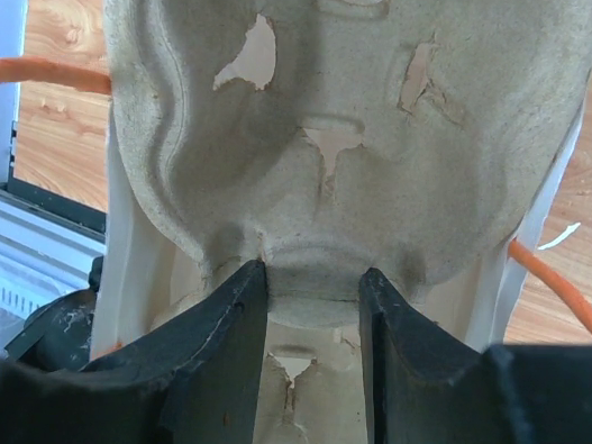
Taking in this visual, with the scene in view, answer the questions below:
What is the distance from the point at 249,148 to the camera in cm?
14.0

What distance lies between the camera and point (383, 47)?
0.424 feet

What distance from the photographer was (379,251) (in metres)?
0.14

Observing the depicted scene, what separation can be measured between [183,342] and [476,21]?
9.5 cm

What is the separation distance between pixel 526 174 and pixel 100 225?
496 mm

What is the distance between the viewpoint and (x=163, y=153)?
0.393 feet

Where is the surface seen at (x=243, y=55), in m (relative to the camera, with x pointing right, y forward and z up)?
(-0.014, 0.129, 0.044)

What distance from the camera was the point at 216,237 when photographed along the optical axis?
0.14 metres

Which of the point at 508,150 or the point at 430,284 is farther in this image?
the point at 430,284

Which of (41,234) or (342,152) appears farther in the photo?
(41,234)

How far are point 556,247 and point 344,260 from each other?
0.27 meters

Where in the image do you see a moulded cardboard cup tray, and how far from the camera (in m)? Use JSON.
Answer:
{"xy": [355, 115], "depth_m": 0.141}

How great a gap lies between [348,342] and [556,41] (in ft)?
0.42

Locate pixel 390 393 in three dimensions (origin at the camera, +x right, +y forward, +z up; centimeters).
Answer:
(1.5, 7.8, -2.8)

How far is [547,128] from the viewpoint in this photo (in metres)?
0.11

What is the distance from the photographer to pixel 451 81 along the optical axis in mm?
122

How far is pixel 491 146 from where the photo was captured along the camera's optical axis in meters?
0.11

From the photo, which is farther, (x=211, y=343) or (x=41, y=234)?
(x=41, y=234)
